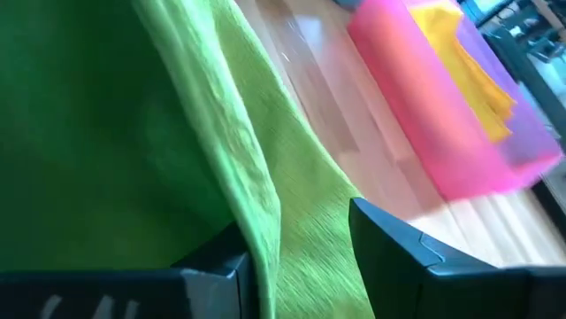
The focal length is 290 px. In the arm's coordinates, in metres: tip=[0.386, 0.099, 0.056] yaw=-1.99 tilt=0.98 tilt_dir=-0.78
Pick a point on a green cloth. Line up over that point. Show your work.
Green cloth: at (218, 165)
Spot straight below the gripper: (246, 248)
Error right in the picture ≈ -0.042 m
Error up in the picture ≈ 0.000 m
Picture right, in the arm's axes = (cos(yaw), sin(yaw)) = (cos(-1.99), sin(-1.99)) = (-0.407, -0.913)
Picture up, in the arm's axes = (-sin(yaw), cos(yaw)) = (0.913, -0.407)
Move = error right * picture right + error up * picture up = -0.042 * (-0.407, -0.913) + 0.000 * (0.913, -0.407) = (0.017, 0.038) m
Goal = tip + move = (0.386, 0.099) + (0.017, 0.038) = (0.403, 0.137) m
Distance to move = sqrt(0.017^2 + 0.038^2) = 0.042 m
Lined up already (within 0.02 m)? 0.042 >= 0.02, so no
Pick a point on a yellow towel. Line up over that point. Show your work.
Yellow towel: at (437, 16)
Spot straight below the gripper: (246, 248)
Error right in the picture ≈ 0.228 m
Error up in the picture ≈ 0.317 m
Picture right, in the arm's axes = (cos(yaw), sin(yaw)) = (cos(-1.99), sin(-1.99)) = (-0.407, -0.913)
Picture up, in the arm's axes = (-sin(yaw), cos(yaw)) = (0.913, -0.407)
Move = error right * picture right + error up * picture up = 0.228 * (-0.407, -0.913) + 0.317 * (0.913, -0.407) = (0.197, -0.337) m
Goal = tip + move = (0.386, 0.099) + (0.197, -0.337) = (0.583, -0.238) m
Distance to move = sqrt(0.197^2 + (-0.337)^2) = 0.390 m
Lined up already (within 0.02 m)? 0.390 >= 0.02, so no
